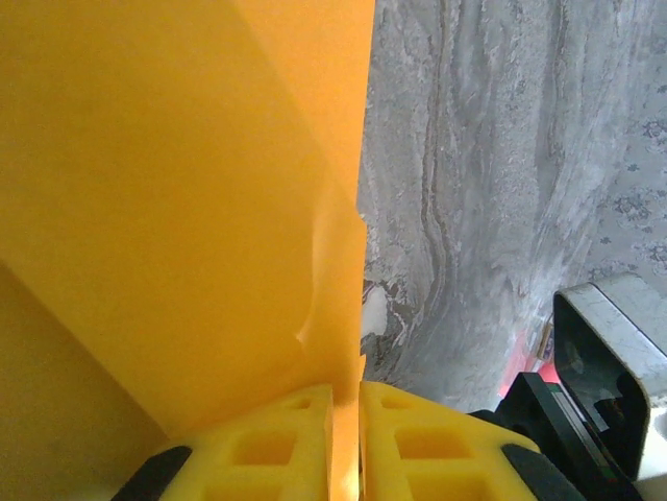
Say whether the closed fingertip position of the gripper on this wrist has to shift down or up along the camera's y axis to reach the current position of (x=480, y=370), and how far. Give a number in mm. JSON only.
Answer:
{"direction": "down", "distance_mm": 41}

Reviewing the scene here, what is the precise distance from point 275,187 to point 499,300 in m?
0.209

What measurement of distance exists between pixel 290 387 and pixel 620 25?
0.318 meters

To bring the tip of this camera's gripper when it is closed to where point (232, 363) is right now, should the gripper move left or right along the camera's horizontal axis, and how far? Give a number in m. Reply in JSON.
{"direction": "left", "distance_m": 0.020}

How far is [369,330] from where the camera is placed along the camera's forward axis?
0.121 metres

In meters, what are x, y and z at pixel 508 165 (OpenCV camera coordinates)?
(0.072, -0.036, 0.173)

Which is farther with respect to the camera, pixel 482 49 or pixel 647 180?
pixel 647 180

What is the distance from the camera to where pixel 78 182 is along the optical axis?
0.046 m

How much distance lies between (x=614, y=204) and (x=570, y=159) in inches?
17.26

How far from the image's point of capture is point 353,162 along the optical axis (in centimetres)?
8.4

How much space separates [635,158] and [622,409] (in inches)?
25.14

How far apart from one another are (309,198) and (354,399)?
0.180ft

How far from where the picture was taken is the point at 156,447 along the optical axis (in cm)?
6.5

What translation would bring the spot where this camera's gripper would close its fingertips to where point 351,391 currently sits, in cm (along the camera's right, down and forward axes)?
(0.2, -0.1, 0.6)

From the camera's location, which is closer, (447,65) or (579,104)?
(447,65)

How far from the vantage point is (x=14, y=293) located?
0.144 ft

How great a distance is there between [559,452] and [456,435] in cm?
10.0

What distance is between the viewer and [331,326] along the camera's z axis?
87 mm

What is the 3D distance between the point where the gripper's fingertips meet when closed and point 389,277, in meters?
0.041

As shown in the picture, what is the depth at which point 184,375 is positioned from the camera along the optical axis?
0.066 meters

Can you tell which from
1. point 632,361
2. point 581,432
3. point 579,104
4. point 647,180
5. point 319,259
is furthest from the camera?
point 647,180

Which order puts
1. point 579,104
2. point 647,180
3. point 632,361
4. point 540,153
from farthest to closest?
1. point 647,180
2. point 579,104
3. point 540,153
4. point 632,361

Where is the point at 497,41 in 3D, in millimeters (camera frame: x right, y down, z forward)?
(50, -65, 126)

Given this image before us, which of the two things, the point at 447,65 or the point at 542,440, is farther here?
the point at 542,440

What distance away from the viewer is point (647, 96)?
55.5 cm

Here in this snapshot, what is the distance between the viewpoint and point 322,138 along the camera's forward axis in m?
0.073

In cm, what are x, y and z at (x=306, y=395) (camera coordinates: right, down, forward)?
(-0.6, 2.9, 8.2)
